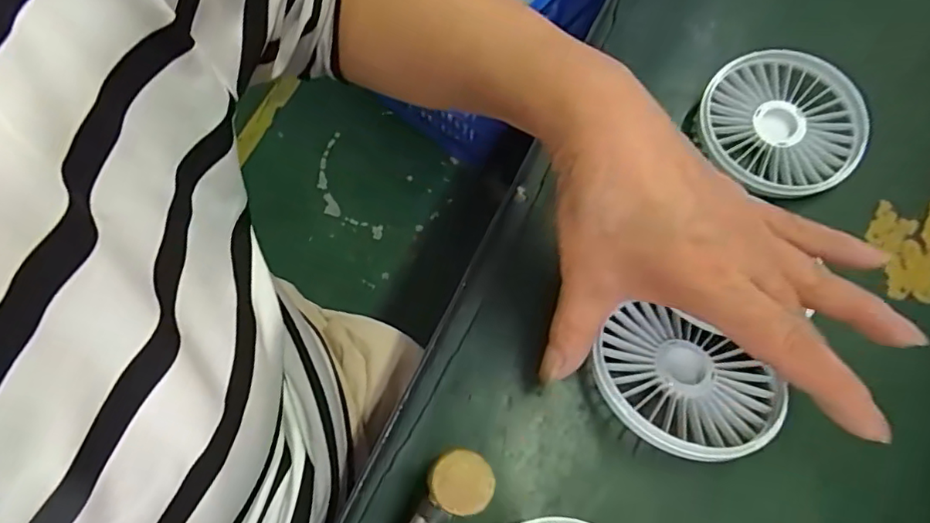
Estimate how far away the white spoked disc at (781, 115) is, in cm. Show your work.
Edges: (693, 124), (869, 124)
Real size ≈ 10.5 cm
Apparent size = 869 - 693 = 176 px
Focal length ≈ 550 px
Distance from the camera = focal length * real size / apparent size = 550 * 10.5 / 176 = 32.8 cm
